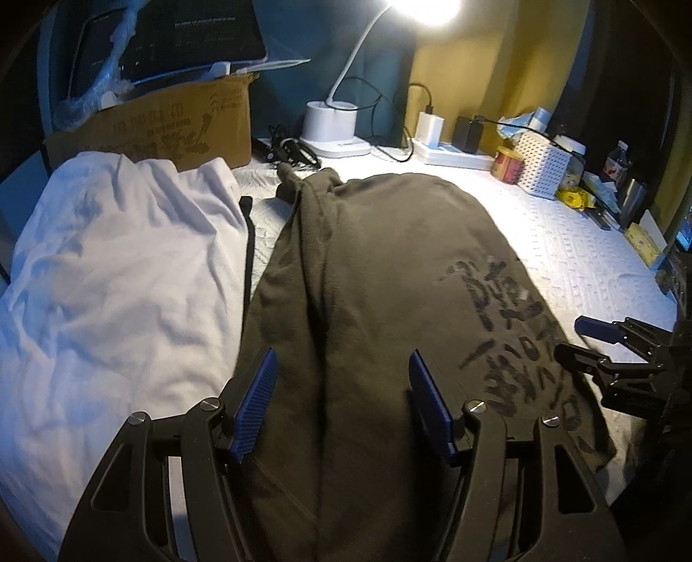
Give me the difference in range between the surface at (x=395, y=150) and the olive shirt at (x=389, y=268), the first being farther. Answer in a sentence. The extra depth of the surface at (x=395, y=150) over the olive shirt at (x=389, y=268) is 24 cm.
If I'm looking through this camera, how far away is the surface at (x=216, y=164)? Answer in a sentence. Seen from the camera, the surface at (x=216, y=164) lies at a depth of 21 cm.
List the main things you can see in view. There is a white garment, an olive garment with dark markings, a lit desk lamp, a cardboard box, cables, chargers, a white basket, a bottle and black grippers with blue pads.
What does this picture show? Black gripper jaws with blue pads are held over a cloth-covered table where two garments lie, with a lit lamp and assorted small items behind them.
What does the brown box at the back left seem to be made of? Cardboard
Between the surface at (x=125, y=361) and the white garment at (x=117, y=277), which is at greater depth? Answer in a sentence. Looking at the surface at (x=125, y=361) and the white garment at (x=117, y=277), the one further back is the white garment at (x=117, y=277).
